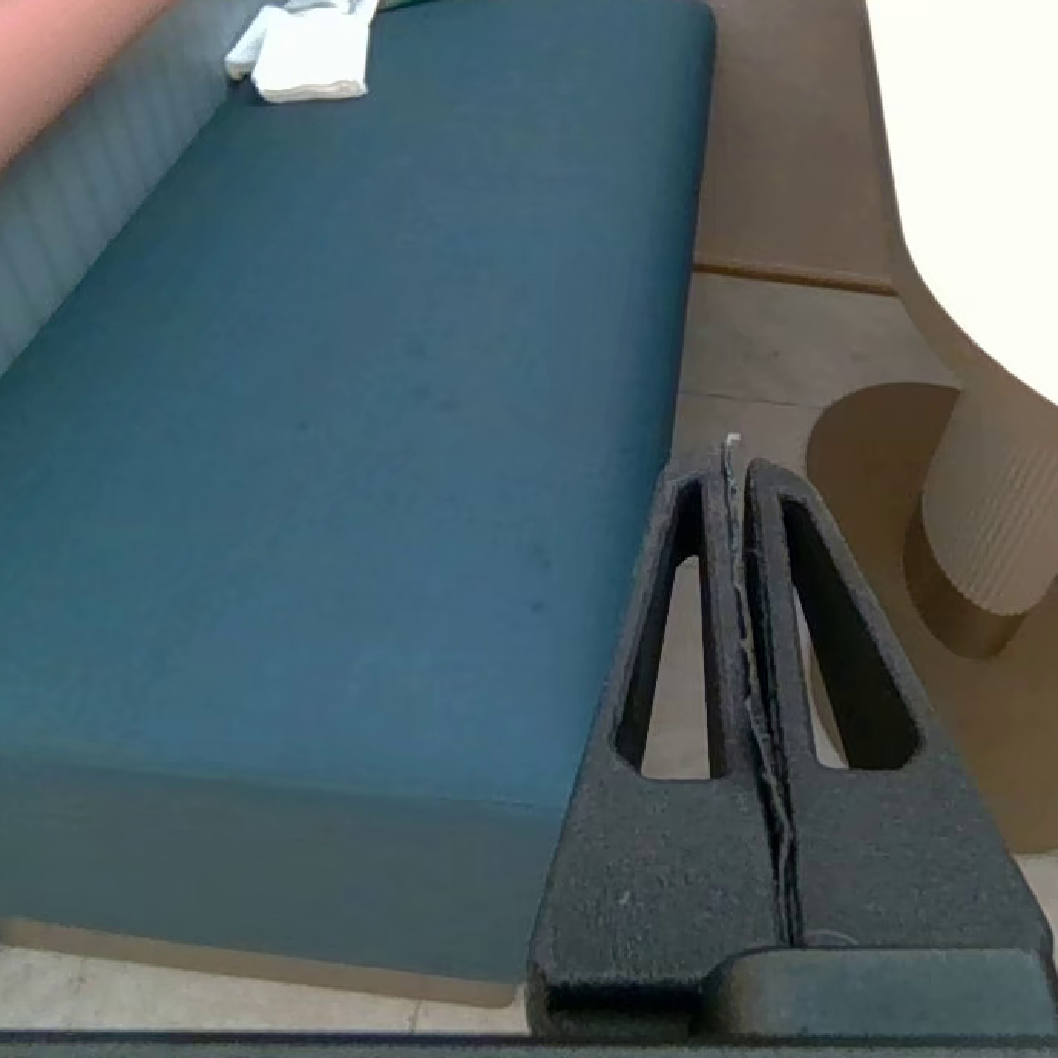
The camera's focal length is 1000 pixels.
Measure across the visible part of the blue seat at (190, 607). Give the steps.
Physical size ≈ 83.0 cm
Edge pixels: (105, 929), (326, 102)
Size in the image = √((326 − 105)² + (929 − 102)²) = 856 px
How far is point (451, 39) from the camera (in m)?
1.21
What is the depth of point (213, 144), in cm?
101.9
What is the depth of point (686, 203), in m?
1.03
